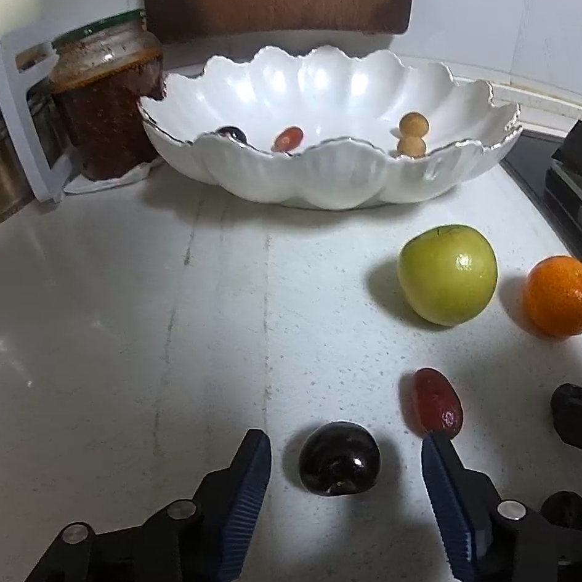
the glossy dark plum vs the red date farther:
the red date
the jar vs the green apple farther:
the jar
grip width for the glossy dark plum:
2.8 centimeters
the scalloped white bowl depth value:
17.7 centimeters
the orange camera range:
16.4 centimeters
